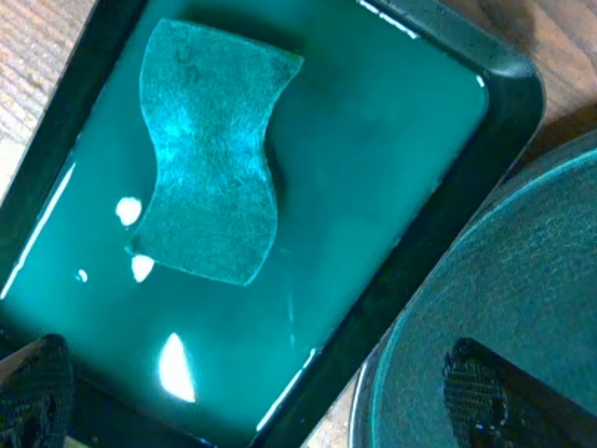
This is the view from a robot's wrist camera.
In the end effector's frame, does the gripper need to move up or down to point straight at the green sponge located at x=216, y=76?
It's up in the gripper's frame.
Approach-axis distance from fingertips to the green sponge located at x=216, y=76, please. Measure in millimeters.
Approximately 142 mm.
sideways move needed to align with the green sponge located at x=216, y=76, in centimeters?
About 1.8 cm to the left, I think.
